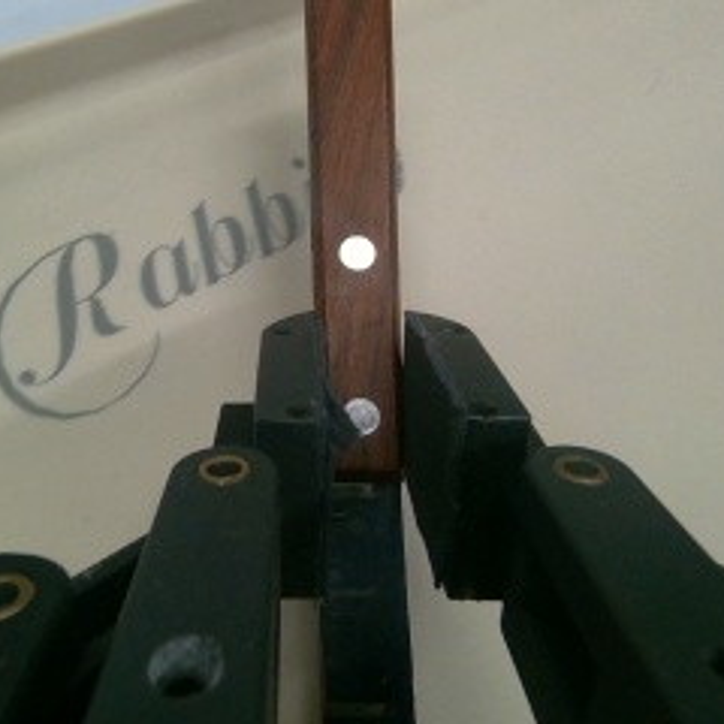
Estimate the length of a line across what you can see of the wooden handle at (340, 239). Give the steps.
Actual span ≈ 1.3 cm
Opposite edges: (312, 241), (393, 238)
Span in the image = √((393 - 312)² + (241 - 238)²) = 81 px
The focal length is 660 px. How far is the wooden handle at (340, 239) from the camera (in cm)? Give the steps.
Distance from the camera = focal length · actual span / span in the image = 660 · 1.3 / 81 = 10.6 cm
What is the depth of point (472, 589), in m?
0.084
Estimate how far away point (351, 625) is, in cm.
8.9
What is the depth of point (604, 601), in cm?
5.5
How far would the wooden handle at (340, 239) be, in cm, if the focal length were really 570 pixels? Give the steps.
Distance from the camera = focal length · actual span / span in the image = 570 · 1.3 / 81 = 9.1 cm
